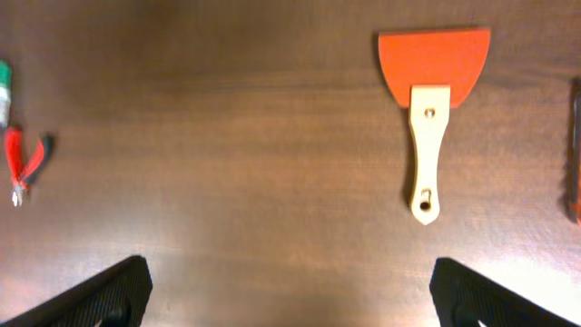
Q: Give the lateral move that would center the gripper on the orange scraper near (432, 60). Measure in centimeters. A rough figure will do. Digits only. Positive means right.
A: +14
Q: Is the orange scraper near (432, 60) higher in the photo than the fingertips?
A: yes
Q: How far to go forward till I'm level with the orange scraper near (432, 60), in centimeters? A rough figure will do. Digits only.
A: 22
